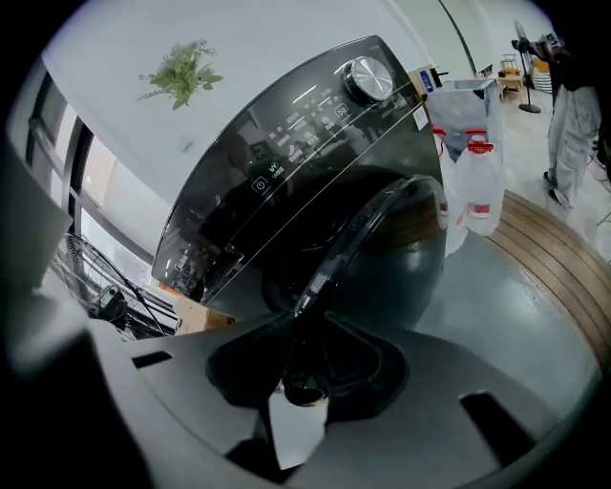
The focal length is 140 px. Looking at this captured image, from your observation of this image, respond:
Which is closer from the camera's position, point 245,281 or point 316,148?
point 316,148

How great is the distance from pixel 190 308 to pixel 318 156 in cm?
138.5

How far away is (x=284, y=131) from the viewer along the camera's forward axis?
0.137 metres

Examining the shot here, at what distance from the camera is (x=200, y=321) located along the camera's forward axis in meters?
0.882

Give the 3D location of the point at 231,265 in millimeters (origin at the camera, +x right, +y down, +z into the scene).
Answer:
(-122, 35, 215)

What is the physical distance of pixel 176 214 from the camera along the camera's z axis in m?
0.153

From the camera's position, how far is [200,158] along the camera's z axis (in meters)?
0.130

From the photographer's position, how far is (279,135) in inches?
5.42

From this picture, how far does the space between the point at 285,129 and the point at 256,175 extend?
62mm

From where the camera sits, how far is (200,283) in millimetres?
226

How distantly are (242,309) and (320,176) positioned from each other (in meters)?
0.309

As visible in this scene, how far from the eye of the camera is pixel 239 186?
15.7 cm

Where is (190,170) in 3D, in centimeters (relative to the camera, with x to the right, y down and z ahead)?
(-14.2, -8.8, 13.6)

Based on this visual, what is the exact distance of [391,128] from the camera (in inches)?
6.22

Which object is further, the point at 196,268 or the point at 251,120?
the point at 196,268

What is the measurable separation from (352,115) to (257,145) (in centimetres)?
12.3

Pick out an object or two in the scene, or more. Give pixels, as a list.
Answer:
- door (382, 229)

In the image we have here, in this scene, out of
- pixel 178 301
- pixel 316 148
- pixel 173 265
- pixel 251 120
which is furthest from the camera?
pixel 178 301
